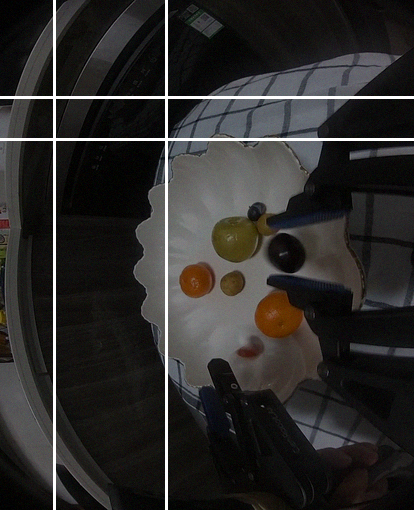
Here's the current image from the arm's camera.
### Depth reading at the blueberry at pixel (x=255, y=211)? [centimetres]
19.3

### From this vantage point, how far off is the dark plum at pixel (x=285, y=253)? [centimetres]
10.9

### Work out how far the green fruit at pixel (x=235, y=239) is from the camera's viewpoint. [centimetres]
18.6

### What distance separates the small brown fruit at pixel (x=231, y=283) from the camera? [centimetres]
21.5

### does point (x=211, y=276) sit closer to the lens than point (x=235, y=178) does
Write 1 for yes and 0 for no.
0

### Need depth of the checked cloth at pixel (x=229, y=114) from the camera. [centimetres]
22.9

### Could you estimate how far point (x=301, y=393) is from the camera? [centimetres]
17.7

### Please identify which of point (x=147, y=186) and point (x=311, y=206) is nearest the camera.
point (x=311, y=206)

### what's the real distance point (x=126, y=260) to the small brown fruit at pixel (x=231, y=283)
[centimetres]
44.2

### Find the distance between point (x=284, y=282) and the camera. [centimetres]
9.8

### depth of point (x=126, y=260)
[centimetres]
54.5

